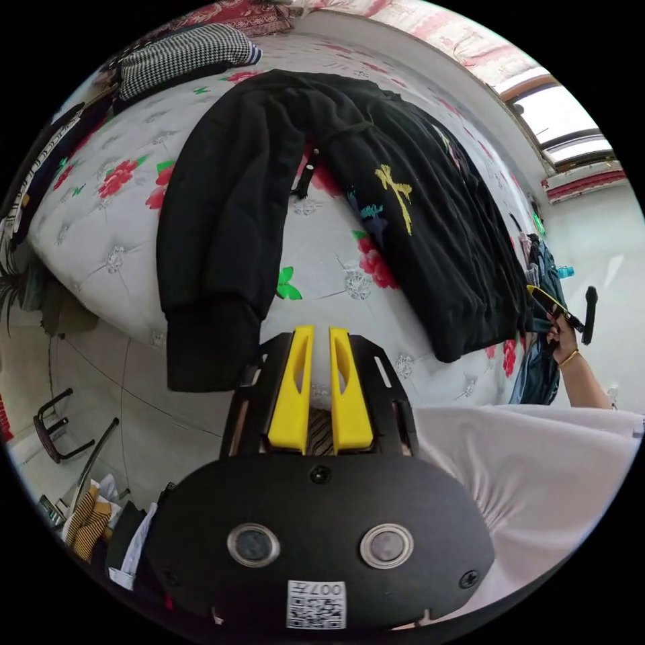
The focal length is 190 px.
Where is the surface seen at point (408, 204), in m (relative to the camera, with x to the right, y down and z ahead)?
(0.132, -0.195, 0.243)

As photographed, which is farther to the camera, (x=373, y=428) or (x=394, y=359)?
(x=394, y=359)

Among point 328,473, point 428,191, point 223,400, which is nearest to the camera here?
point 328,473

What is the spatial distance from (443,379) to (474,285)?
0.604ft

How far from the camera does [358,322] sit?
9.35 inches

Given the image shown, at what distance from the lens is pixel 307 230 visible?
223mm

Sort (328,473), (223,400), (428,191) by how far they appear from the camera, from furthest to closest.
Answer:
(428,191) > (223,400) > (328,473)

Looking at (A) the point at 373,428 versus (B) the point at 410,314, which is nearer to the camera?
(A) the point at 373,428

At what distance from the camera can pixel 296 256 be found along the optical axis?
21.7cm

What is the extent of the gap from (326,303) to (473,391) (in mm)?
382

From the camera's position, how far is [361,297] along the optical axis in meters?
0.240

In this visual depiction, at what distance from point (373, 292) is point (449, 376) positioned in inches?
8.62

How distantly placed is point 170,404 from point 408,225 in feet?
1.282

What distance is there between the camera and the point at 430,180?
0.831ft

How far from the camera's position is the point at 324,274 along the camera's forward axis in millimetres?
227

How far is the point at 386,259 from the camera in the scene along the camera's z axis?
256mm

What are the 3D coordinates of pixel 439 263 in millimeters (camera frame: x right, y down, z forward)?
(175, -99, 248)

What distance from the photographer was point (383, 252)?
0.835ft

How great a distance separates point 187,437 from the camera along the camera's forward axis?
182 millimetres

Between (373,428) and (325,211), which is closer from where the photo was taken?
(373,428)

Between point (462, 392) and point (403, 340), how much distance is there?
0.209 m

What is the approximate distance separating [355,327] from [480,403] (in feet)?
1.317

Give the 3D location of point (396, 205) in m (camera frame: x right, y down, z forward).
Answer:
(0.098, -0.170, 0.218)
